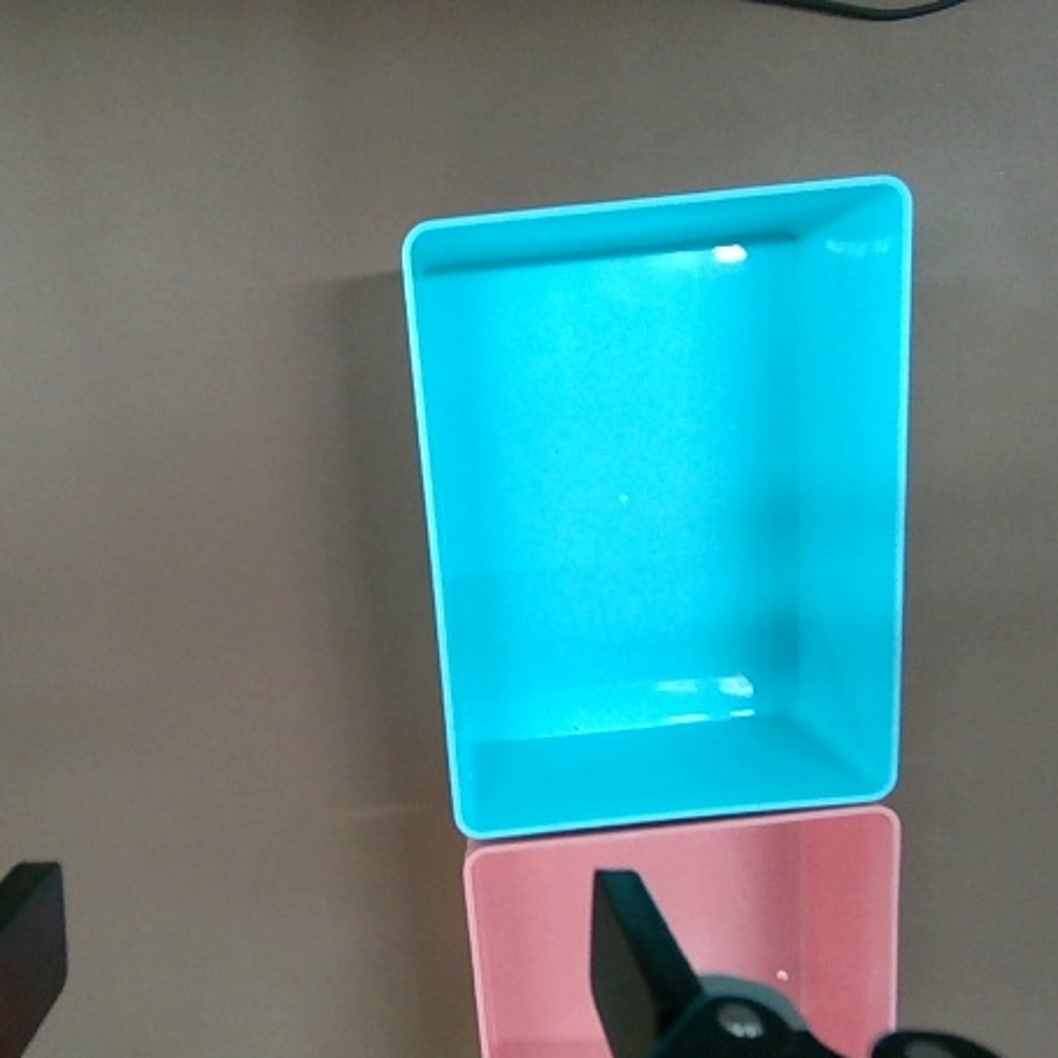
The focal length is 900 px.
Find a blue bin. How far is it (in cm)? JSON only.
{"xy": [661, 382], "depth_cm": 53.2}
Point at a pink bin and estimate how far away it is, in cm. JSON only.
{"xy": [780, 901], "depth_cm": 60.2}
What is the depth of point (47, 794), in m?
0.586
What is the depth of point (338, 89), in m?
0.497
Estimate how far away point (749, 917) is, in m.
0.604
